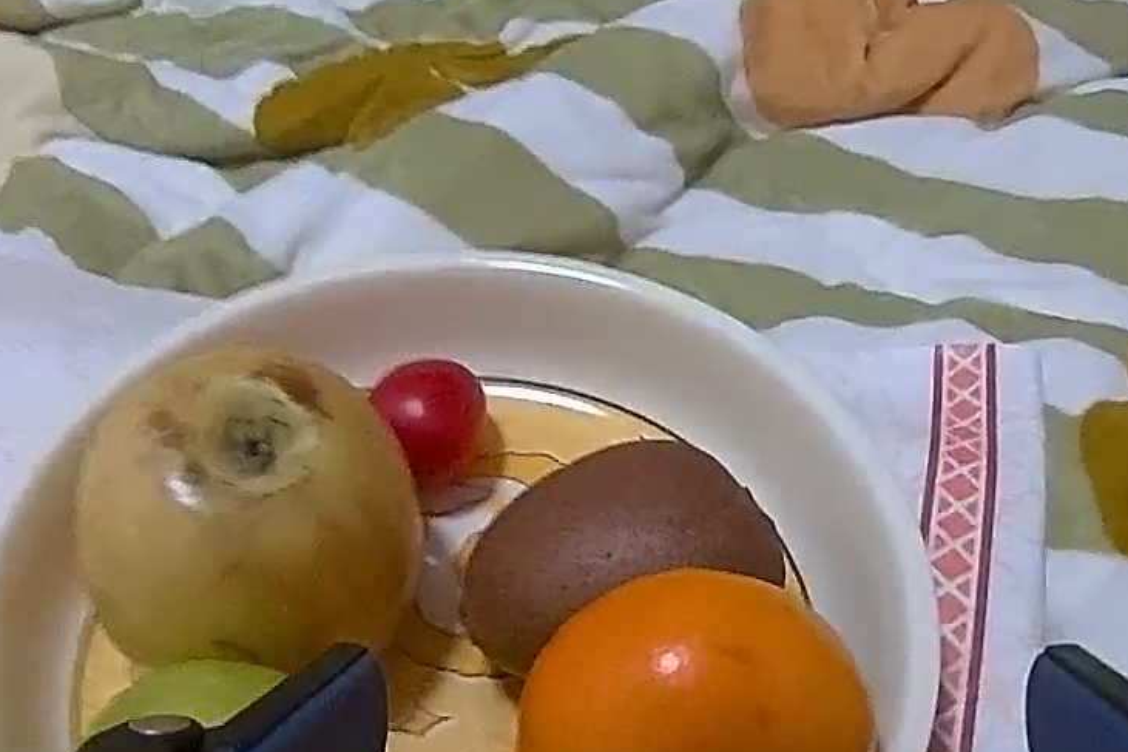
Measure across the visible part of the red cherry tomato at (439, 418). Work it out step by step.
Actual size ≈ 3.0 cm
Edge pixels: (409, 361), (471, 477)
Size in the image = √((471 - 409)² + (477 - 361)²) = 132 px
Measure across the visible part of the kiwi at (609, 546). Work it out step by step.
Actual size ≈ 6.2 cm
Edge pixels: (458, 599), (754, 496)
Size in the image = √((754 - 458)² + (599 - 496)²) = 313 px
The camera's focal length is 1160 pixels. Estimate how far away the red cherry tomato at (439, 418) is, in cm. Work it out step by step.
Depth = focal length · actual size / size in the image = 1160 · 3.0 / 132 = 26.4 cm
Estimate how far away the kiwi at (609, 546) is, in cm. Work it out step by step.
Depth = focal length · actual size / size in the image = 1160 · 6.2 / 313 = 23.0 cm
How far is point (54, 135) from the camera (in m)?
0.69
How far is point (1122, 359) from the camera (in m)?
0.55
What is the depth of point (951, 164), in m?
0.72
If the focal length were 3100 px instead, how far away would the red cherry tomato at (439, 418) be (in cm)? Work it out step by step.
Depth = focal length · actual size / size in the image = 3100 · 3.0 / 132 = 70.5 cm
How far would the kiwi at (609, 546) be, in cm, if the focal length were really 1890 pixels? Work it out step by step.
Depth = focal length · actual size / size in the image = 1890 · 6.2 / 313 = 37.4 cm
